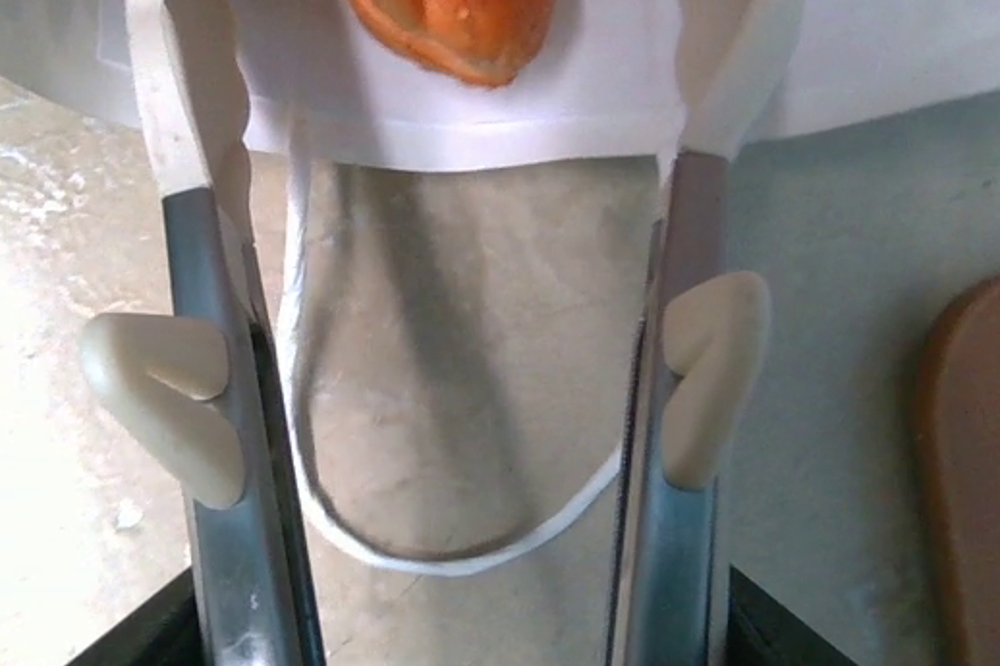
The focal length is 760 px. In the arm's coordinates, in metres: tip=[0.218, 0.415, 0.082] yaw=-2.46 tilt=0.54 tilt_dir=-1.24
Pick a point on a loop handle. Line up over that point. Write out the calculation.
Loop handle: pixel (410, 564)
Where the gripper would land: (393, 487)
Error right in the image ≈ 0.004 m
Error up in the image ≈ -0.017 m
Image right, in the arm's axes = (cos(yaw), sin(yaw)) = (cos(-2.46), sin(-2.46)) = (-0.777, -0.630)
Image up, in the arm's axes = (-sin(yaw), cos(yaw)) = (0.630, -0.777)
Move = error right × image right + error up × image up = 0.004 × (-0.777, -0.630) + (-0.017) × (0.630, -0.777) = (-0.014, 0.011) m
Goal = tip + move = (0.218, 0.415) + (-0.014, 0.011) = (0.204, 0.426) m
Length of the move = √((-0.014)² + 0.011²) = 0.018 m
Lined up before moving (within 0.02 m)? 0.018 < 0.02, so yes
